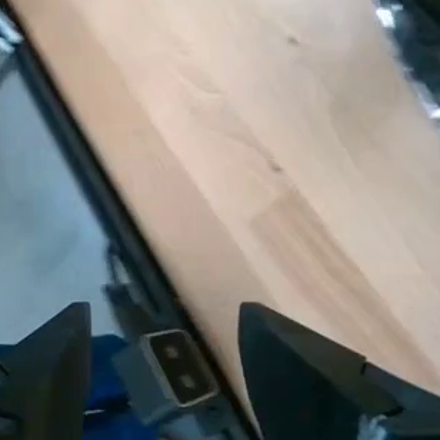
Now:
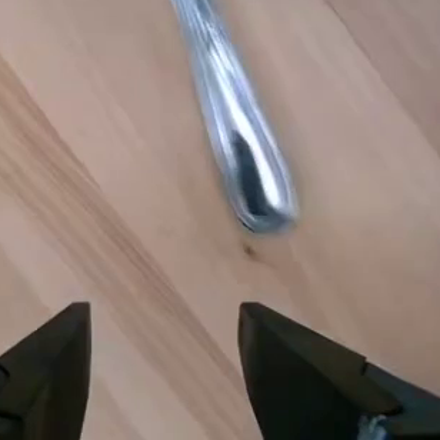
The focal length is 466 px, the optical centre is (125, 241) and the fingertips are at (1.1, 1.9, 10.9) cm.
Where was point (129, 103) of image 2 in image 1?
[414, 242]
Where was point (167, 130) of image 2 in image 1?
out of view
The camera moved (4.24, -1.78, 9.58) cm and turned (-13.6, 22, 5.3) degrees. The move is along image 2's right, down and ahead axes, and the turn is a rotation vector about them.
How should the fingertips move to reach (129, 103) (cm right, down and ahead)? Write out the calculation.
Same point in image 1: (414, 242)
Lens distortion: small
Corrected for the turn = (414, 242) rotated by (13.6, -22, -5.3) degrees = (204, 120)
Parallax in x = 204 − 129 = 75 px
Pixels from centre = 204 − 125 = 79 px
Depth = (focal length × move right − pixels from centre × move ahead) ÷ parallax = (466 × 4.24 − 79 × 9.58) ÷ 75 = (1975.84 − 756.82) ÷ 75 = 1219.02 ÷ 75 = 16.3 cm
Right of the camera = (x − centre x) × depth ÷ focal length = (129 − 125) × 16.3 ÷ 466 = 0.1 cm
Down from the camera = (y − centre y) × depth ÷ focal length = (103 − 241) × 16.3 ÷ 466 = -4.8 cm
Offset = (right, down, depth) − fingertips = (0.1, -4.8, 16.3) − (1.1, 1.9, 10.9) = (-1.0, -6.7, 5.4) cm
Between the fingers? no
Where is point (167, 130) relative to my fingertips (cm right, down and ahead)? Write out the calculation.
Same point in image 1: out of view, so can't triangulate
Estimated depth ≈ 16.0 cm
Right of the camera = (x − centre x) × depth ÷ focal length = (167 − 125) × 16.0 ÷ 466 = 1.4 cm
Down from the camera = (y − centre y) × depth ÷ focal length = (130 − 241) × 16.0 ÷ 466 = -3.8 cm
Offset = (right, down, depth) − fingertips = (1.4, -3.8, 16.0) − (1.1, 1.9, 10.9) = (0.3, -5.7, 5.1) cm
Between the fingers? no
